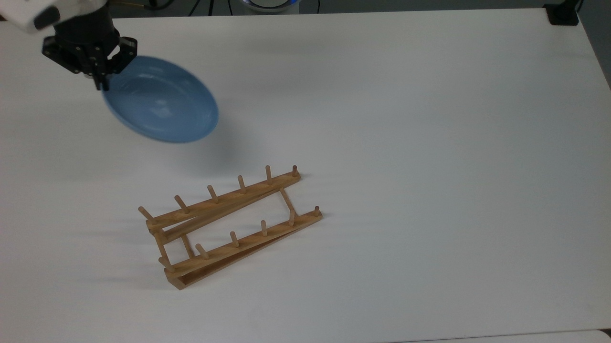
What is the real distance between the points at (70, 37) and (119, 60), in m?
0.09
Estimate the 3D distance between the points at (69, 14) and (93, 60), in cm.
15.2
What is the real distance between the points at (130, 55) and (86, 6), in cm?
11.9
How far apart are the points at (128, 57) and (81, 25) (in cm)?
9.4
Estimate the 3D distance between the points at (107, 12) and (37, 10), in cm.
9.9
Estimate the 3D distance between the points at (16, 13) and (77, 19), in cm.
7.0
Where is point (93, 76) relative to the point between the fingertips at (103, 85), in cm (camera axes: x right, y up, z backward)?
0.2, 0.7, 3.6
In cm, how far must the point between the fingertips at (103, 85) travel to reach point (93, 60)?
5.1
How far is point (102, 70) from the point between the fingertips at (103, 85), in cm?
5.3
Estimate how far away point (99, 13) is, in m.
0.54
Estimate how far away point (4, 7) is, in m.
0.47
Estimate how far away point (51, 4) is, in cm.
48.1
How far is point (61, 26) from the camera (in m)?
0.54
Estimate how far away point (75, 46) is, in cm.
58.9
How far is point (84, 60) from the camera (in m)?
0.62
